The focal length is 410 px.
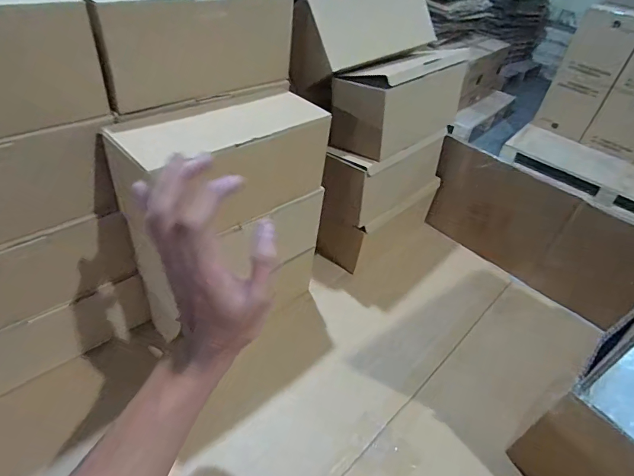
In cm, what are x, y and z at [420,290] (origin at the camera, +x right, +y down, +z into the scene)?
(17.1, 8.6, 66.8)

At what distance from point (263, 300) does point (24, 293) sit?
27.0 cm

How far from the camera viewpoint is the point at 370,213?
600 mm

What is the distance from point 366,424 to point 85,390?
0.359 meters

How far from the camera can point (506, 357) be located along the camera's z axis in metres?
0.580

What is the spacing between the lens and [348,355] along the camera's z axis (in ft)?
1.825

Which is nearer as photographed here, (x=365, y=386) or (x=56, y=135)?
(x=56, y=135)

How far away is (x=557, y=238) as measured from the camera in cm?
63.7

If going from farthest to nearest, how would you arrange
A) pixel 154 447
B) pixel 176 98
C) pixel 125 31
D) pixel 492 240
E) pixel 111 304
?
1. pixel 492 240
2. pixel 111 304
3. pixel 176 98
4. pixel 125 31
5. pixel 154 447

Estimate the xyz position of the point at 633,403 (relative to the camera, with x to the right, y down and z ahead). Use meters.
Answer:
(0.346, 0.181, 0.444)

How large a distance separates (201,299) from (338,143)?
1.133ft

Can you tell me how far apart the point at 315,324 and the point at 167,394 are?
0.302 m

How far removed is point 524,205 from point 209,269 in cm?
57.7

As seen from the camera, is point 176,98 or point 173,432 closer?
point 173,432

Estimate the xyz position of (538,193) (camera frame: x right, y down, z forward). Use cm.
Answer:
(35.7, -7.2, 65.3)

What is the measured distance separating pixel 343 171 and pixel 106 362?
0.411 meters

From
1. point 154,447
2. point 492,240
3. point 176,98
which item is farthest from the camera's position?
point 492,240

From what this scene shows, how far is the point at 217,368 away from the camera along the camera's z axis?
32.6 centimetres

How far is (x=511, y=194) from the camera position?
2.246ft

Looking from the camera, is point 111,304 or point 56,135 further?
point 111,304

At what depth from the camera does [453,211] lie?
0.758 meters

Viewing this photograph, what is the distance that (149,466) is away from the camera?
0.304 metres

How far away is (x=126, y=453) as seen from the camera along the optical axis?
0.296 metres
